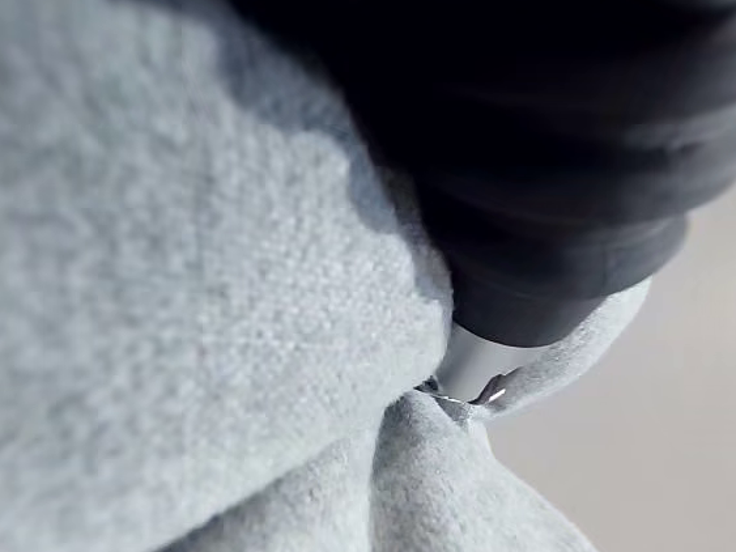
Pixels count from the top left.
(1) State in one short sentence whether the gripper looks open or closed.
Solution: The gripper looks closed, though its tip is partly hidden.
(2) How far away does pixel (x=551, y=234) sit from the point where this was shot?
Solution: ~2.9 inches
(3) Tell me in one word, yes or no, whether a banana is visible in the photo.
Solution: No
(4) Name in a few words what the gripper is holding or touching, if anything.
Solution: Light grey fabric
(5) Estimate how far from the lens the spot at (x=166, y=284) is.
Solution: ~2.1 inches
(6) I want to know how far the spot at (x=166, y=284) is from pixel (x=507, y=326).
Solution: ~2.5 inches
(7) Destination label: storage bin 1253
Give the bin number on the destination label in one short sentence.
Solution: The bin number is 1253.
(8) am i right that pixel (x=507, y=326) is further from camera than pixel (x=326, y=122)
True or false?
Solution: True
